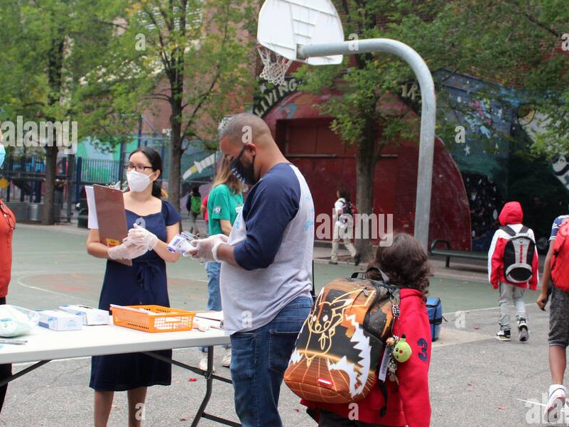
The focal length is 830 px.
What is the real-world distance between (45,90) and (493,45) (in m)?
16.6

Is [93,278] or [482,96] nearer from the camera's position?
[93,278]

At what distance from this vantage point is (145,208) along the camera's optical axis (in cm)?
549

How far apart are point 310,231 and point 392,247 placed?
2.03ft

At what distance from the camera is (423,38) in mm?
17602

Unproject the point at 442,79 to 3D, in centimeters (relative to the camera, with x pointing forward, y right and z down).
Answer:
(1884, 362, -305)

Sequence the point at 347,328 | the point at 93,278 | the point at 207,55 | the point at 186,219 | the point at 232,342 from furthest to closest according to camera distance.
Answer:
the point at 186,219 → the point at 207,55 → the point at 93,278 → the point at 232,342 → the point at 347,328

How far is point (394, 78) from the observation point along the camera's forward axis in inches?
692

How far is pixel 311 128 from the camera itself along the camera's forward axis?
26.5 m

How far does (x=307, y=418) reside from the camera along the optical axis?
6.38m

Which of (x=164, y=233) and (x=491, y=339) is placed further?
(x=491, y=339)

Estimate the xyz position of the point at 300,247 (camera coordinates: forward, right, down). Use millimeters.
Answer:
(4068, 77, 168)

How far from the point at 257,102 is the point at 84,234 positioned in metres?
6.88

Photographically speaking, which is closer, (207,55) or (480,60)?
(480,60)

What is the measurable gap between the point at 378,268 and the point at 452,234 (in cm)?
1997

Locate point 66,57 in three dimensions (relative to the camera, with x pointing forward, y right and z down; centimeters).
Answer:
(2945, -744, -533)

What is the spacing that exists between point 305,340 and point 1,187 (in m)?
30.9

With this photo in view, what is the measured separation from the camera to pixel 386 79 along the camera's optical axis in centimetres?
1765

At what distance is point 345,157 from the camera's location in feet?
83.9

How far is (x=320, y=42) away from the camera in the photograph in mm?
11947

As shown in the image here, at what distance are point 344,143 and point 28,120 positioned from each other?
12109 millimetres

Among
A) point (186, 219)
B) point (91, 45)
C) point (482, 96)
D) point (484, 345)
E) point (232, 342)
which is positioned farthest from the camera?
point (186, 219)

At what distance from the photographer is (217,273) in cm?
793
